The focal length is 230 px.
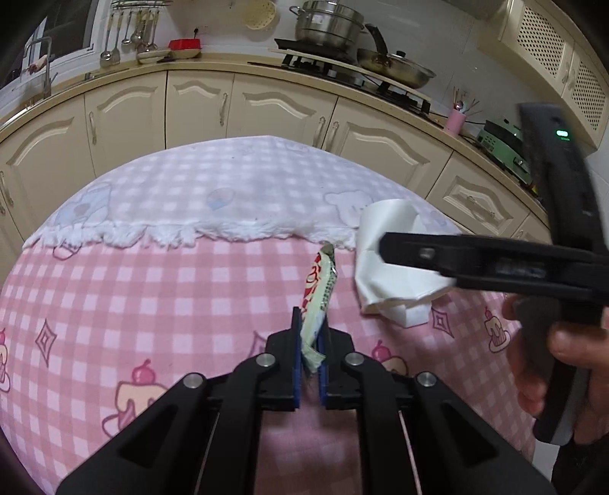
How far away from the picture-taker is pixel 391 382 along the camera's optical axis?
6.4 cm

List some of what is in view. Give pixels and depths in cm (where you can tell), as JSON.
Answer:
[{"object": "white fringed cloth", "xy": [227, 190], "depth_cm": 20.9}, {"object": "pink checked tablecloth", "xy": [171, 296], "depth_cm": 12.8}, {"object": "tissue", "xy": [388, 266]}]

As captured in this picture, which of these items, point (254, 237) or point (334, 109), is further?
point (334, 109)

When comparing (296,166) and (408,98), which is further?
(408,98)

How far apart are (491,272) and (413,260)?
45 millimetres

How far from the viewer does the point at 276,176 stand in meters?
0.247

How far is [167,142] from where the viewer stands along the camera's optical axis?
3.063ft

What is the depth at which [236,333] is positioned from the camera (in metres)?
0.126

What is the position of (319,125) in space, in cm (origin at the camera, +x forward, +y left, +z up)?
(69.8, -4.3, 43.2)

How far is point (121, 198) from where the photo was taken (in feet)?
0.550

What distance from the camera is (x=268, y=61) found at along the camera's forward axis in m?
0.864

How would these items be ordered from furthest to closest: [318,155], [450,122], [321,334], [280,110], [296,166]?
[450,122], [280,110], [318,155], [296,166], [321,334]

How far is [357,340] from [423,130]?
70.1 centimetres

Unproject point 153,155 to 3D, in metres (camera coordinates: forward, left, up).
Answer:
(0.227, 0.191, 0.123)

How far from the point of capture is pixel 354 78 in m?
0.633

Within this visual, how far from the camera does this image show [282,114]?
27.99 inches

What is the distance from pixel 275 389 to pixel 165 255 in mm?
129

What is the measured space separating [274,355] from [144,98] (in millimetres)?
1157
